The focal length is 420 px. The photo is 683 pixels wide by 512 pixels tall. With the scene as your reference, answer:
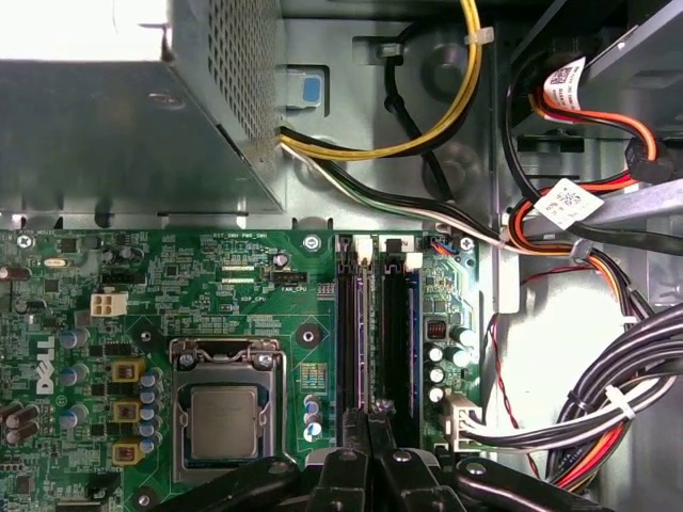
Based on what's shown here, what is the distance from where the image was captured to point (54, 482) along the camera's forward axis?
0.192 meters

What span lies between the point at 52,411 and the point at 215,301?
0.296 feet

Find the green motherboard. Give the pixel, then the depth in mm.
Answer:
(212, 283), 197 mm

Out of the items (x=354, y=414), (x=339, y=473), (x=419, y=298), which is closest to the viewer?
(x=339, y=473)

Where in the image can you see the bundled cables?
(609, 427)

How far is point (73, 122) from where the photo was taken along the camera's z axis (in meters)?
0.079

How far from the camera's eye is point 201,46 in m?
0.071

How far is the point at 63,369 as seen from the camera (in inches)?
7.46

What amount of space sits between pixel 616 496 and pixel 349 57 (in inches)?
10.37

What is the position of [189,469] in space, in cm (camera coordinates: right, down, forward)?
(-6.8, 9.4, 18.9)

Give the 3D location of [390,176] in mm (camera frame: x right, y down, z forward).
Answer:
(25, -42, 211)

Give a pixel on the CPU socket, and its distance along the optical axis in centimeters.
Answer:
(224,416), 18.9 centimeters

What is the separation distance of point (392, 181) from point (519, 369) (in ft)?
0.375

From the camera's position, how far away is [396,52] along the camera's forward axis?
0.685 feet

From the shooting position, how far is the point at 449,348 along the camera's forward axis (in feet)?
0.633

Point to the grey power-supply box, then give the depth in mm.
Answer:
(107, 139), 91 mm

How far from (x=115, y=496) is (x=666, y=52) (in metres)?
0.272

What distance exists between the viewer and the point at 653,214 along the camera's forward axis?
108 millimetres

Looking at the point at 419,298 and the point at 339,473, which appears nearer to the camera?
the point at 339,473

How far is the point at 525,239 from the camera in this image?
18.1 centimetres
